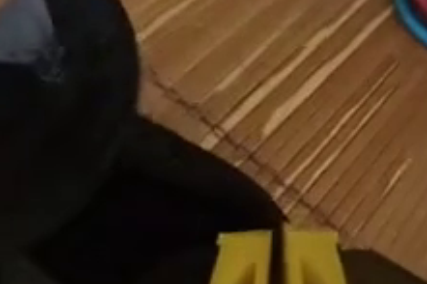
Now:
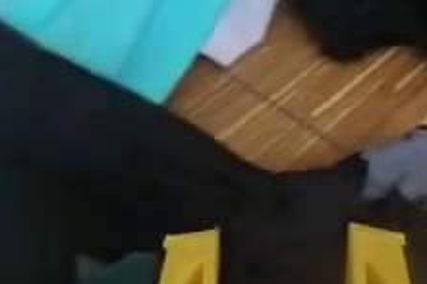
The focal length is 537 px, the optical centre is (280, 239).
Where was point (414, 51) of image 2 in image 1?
out of view
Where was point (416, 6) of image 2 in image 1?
out of view
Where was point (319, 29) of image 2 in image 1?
out of view
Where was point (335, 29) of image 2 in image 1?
out of view
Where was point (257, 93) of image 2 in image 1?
out of view
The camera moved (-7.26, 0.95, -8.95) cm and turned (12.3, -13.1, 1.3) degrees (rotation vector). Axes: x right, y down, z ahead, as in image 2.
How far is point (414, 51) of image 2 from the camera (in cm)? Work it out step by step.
In image 1: out of view, so can't triangulate
Estimated depth ≈ 38.1 cm
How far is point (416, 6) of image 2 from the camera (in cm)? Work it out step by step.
In image 1: out of view, so can't triangulate
Estimated depth ≈ 34.7 cm
